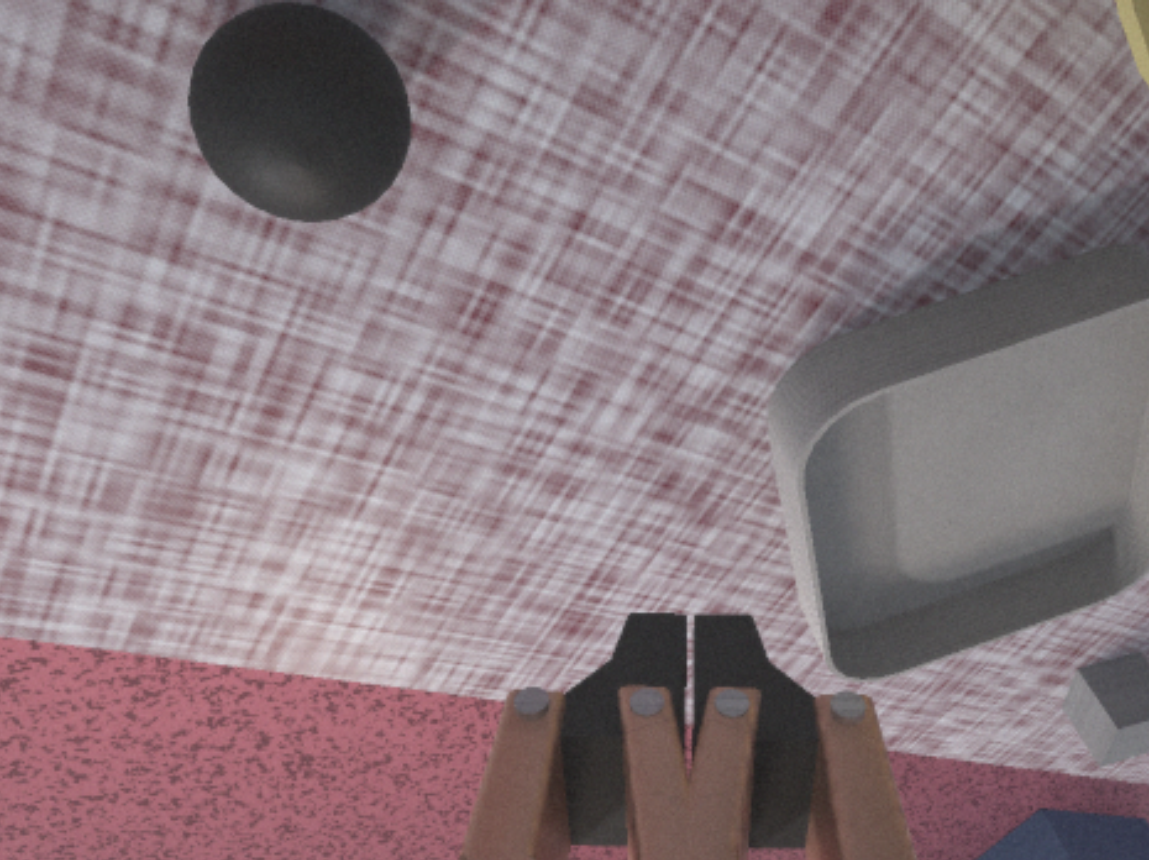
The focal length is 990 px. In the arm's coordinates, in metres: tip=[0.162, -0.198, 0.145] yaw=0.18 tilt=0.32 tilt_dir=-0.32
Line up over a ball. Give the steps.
Ball: pixel (300, 112)
Spot straight below the gripper: (550, 247)
Error right in the image ≈ -0.045 m
Error up in the image ≈ 0.056 m
Image right, in the arm's axes = (cos(yaw), sin(yaw)) = (cos(0.18), sin(0.18)) = (0.984, 0.179)
Image up, in the arm's axes = (-sin(yaw), cos(yaw)) = (-0.179, 0.984)
Move = error right · image right + error up · image up = -0.045 · (0.984, 0.179) + 0.056 · (-0.179, 0.984) = (-0.054, 0.047) m
Target = tip + move = (0.162, -0.198) + (-0.054, 0.047) = (0.108, -0.151) m
Distance to move = √((-0.054)² + 0.047²) = 0.072 m
Already lined up (within 0.02 m)? 0.072 ≥ 0.02, so no
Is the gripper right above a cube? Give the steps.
Cube: pixel (1120, 708)
Spot straight below the gripper: (550, 247)
Error right in the image ≈ 0.233 m
Error up in the image ≈ -0.265 m
Image right, in the arm's axes = (cos(yaw), sin(yaw)) = (cos(0.18), sin(0.18)) = (0.984, 0.179)
Image up, in the arm's axes = (-sin(yaw), cos(yaw)) = (-0.179, 0.984)
Move = error right · image right + error up · image up = 0.233 · (0.984, 0.179) + (-0.265) · (-0.179, 0.984) = (0.277, -0.219) m
Target = tip + move = (0.162, -0.198) + (0.277, -0.219) = (0.439, -0.417) m
Distance to move = √(0.277² + (-0.219)²) = 0.353 m
Lined up (within 0.02 m)? 0.353 ≥ 0.02, so no
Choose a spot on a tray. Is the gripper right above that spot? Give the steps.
Tray: pixel (992, 458)
Spot straight below the gripper: (550, 247)
Error right in the image ≈ 0.143 m
Error up in the image ≈ -0.105 m
Image right, in the arm's axes = (cos(yaw), sin(yaw)) = (cos(0.18), sin(0.18)) = (0.984, 0.179)
Image up, in the arm's axes = (-sin(yaw), cos(yaw)) = (-0.179, 0.984)
Move = error right · image right + error up · image up = 0.143 · (0.984, 0.179) + (-0.105) · (-0.179, 0.984) = (0.160, -0.078) m
Target = tip + move = (0.162, -0.198) + (0.160, -0.078) = (0.322, -0.276) m
Distance to move = √(0.160² + (-0.078)²) = 0.178 m
Lined up (within 0.02 m)? 0.178 ≥ 0.02, so no
